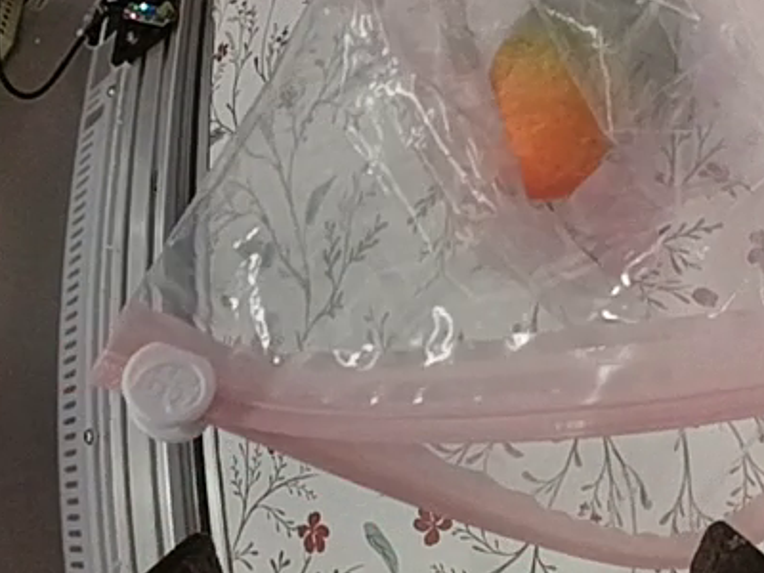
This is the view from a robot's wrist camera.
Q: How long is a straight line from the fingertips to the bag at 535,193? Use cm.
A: 17.0 cm.
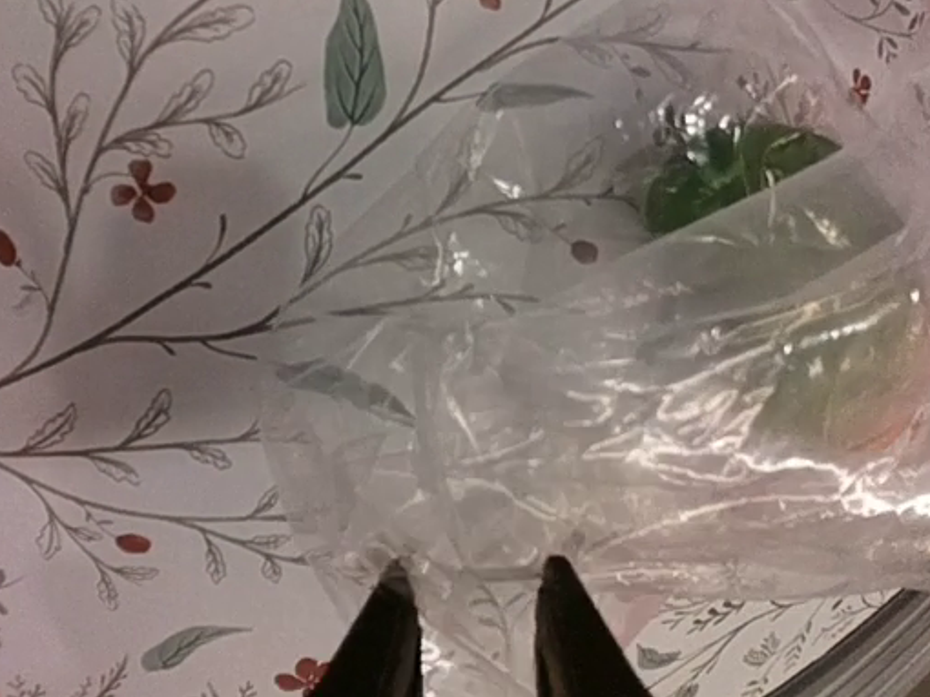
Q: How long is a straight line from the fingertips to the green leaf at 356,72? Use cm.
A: 10.1 cm.
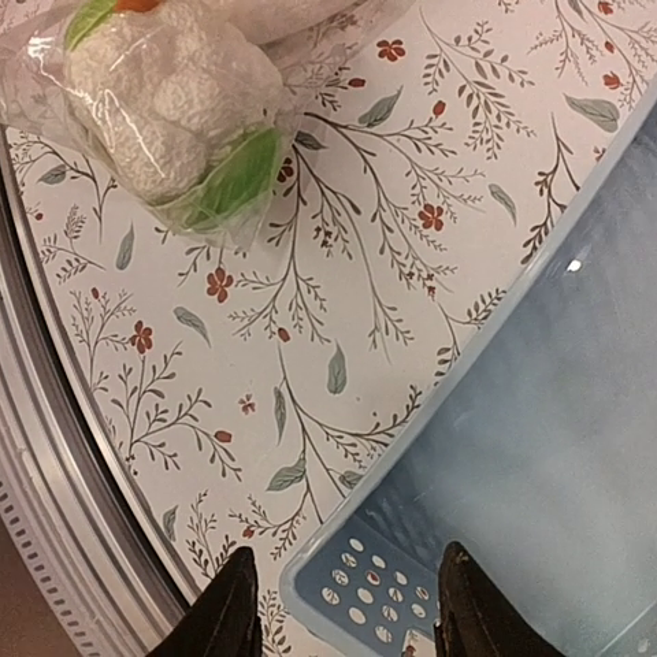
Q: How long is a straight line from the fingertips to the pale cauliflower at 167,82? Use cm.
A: 17.3 cm.
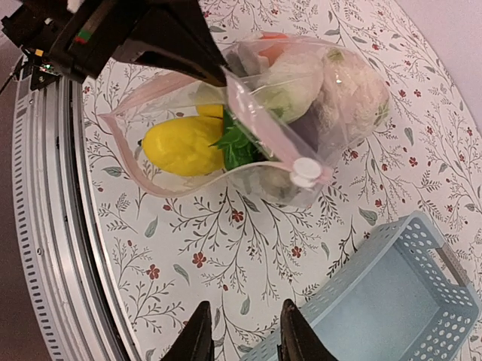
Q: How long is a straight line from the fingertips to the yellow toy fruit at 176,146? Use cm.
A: 17.1 cm.
